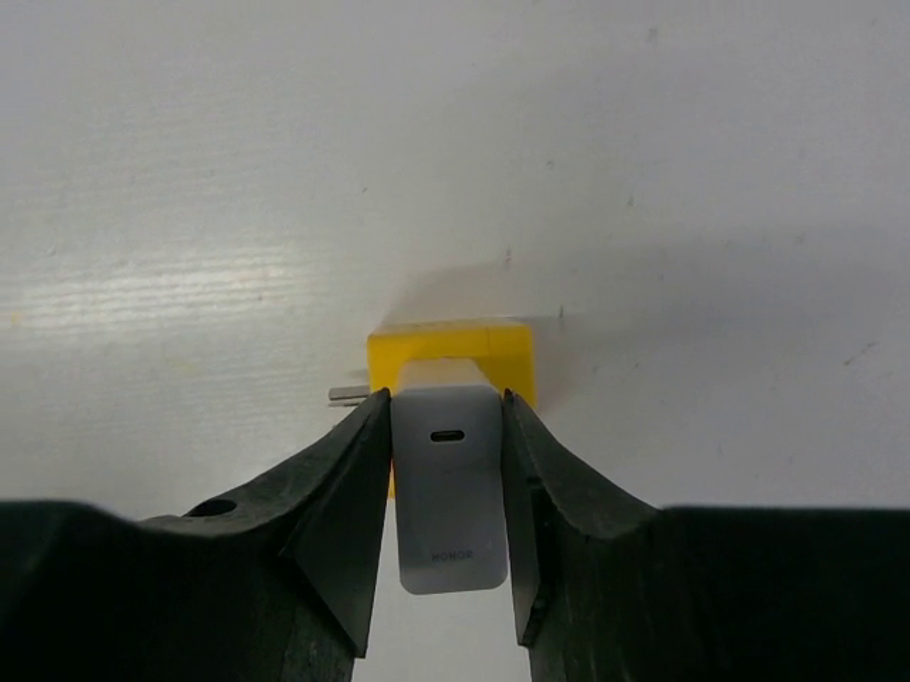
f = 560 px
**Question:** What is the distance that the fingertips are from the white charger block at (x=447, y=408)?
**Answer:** 0.9 centimeters

